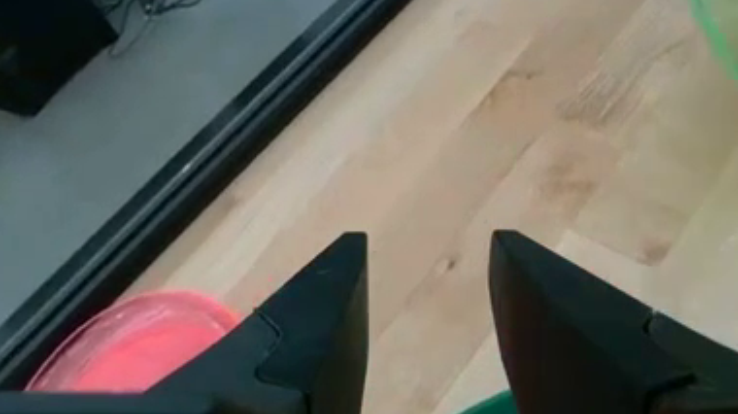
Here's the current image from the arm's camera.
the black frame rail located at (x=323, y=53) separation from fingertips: 14.3 inches
